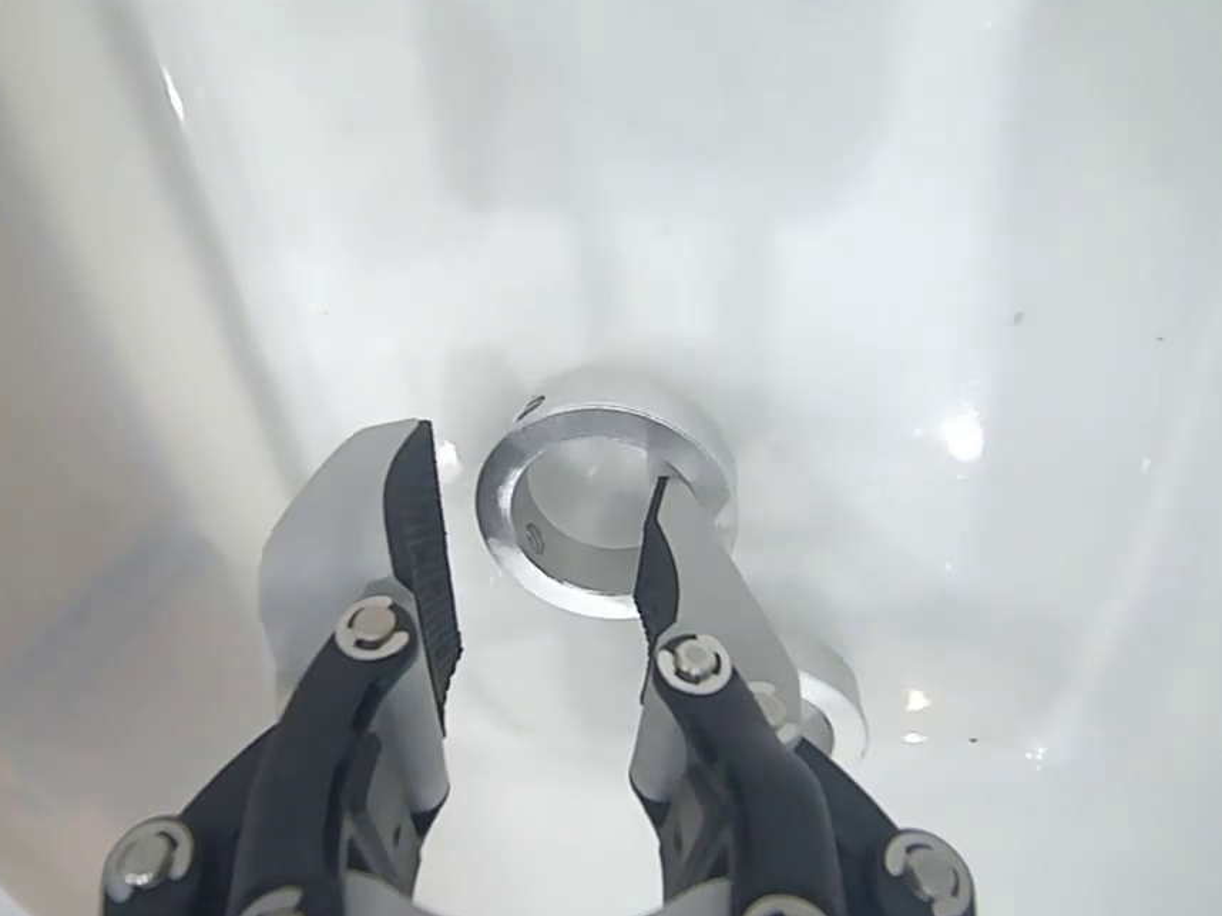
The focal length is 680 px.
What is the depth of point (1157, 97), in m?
0.092
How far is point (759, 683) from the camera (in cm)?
8.9
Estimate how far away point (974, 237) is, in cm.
10.7
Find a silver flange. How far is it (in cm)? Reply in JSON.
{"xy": [587, 409], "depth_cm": 12.4}
